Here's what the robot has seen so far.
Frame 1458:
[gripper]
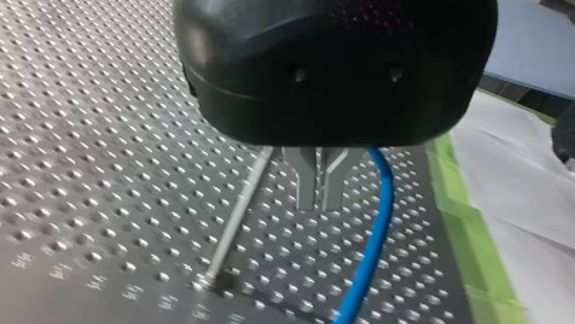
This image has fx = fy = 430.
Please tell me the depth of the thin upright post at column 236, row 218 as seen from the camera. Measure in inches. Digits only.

9

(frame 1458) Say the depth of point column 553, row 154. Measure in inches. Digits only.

30

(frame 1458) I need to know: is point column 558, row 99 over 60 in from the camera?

No.

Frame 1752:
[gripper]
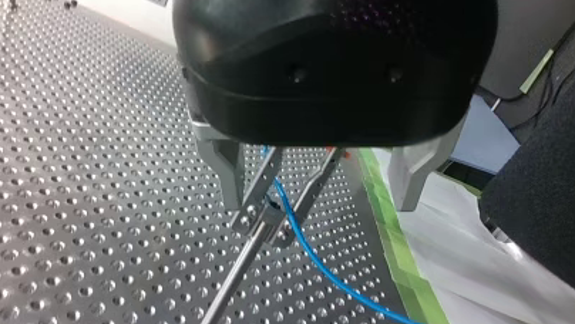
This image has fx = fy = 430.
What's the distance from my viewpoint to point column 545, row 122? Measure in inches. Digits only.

33

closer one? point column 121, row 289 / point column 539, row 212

point column 121, row 289

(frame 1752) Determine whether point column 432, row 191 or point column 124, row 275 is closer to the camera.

point column 124, row 275

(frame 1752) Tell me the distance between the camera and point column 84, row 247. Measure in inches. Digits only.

12

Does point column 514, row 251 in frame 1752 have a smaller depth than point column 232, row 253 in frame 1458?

No.

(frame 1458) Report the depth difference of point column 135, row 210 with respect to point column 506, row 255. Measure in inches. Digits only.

-5

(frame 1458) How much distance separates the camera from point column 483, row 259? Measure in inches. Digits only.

15

